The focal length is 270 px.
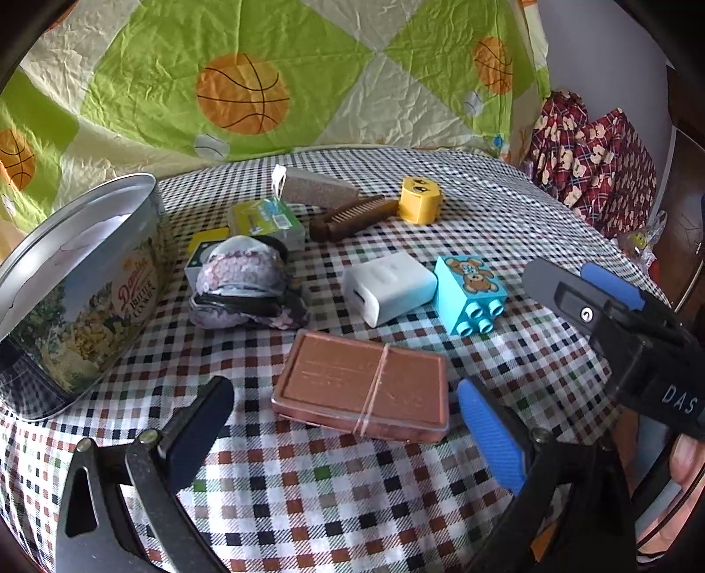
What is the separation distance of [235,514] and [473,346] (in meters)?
0.149

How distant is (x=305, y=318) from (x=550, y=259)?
0.260 metres

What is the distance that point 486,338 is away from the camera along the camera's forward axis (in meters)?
0.148

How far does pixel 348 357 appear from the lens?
4.61 inches

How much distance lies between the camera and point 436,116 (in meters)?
0.445

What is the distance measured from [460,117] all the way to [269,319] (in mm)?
603

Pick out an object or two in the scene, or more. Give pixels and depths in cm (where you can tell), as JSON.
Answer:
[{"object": "copper case", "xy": [361, 388], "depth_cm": 10.7}, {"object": "cookie tin", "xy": [79, 287]}]

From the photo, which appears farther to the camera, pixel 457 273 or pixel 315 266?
pixel 315 266

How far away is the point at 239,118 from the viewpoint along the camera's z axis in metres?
0.345

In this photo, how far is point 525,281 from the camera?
10.2 cm

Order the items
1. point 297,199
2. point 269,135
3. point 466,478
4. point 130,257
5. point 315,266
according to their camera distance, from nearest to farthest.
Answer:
point 466,478, point 130,257, point 315,266, point 297,199, point 269,135

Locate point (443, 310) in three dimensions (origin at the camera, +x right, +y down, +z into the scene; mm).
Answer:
(59, 5, 153)

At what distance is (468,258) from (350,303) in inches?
3.15

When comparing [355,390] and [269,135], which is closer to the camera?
[355,390]

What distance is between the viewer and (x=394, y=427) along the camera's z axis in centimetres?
9.6

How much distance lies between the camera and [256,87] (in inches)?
12.42

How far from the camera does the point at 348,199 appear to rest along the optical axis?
0.246m

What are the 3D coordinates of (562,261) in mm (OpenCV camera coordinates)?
(241, -44, 223)
